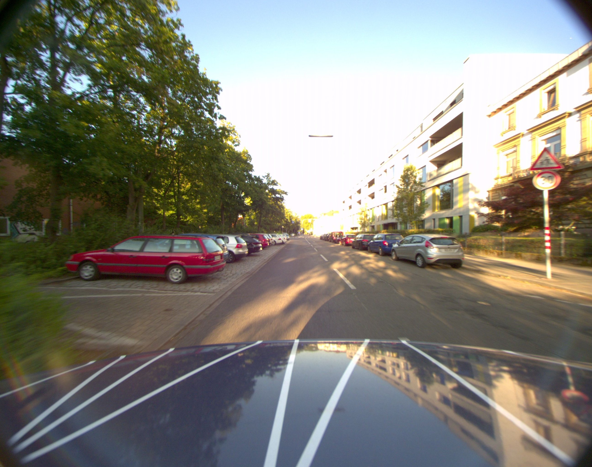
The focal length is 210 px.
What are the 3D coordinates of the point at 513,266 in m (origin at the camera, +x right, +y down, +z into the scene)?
(9.84, 1.39, 9.47)

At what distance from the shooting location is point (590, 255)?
8961 mm

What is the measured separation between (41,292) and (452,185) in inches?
1075

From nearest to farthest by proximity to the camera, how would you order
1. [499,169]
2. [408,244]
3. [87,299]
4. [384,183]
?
1. [87,299]
2. [408,244]
3. [499,169]
4. [384,183]

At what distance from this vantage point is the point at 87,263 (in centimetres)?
610

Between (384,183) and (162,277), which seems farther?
(384,183)

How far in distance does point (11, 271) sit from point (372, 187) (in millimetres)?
47152

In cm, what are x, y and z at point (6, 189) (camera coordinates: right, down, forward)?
(-768, -123, 549)

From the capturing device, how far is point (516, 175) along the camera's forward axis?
16.2m

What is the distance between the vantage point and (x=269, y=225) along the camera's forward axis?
46886 millimetres

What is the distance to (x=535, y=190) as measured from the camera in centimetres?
620

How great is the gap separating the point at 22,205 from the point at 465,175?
35890mm

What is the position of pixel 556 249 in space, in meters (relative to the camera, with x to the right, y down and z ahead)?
(11.41, 0.62, 9.16)

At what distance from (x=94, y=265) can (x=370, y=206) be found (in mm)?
45612

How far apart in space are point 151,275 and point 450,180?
25887 millimetres

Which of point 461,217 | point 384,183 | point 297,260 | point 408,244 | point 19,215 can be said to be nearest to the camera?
point 408,244

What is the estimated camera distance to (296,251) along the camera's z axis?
1851 centimetres

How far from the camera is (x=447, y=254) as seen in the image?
324 inches

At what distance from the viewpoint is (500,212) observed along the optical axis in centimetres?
1284

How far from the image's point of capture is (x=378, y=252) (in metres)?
13.9

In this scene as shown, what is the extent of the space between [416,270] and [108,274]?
11202mm

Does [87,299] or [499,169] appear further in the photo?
[499,169]

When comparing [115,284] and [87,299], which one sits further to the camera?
[115,284]
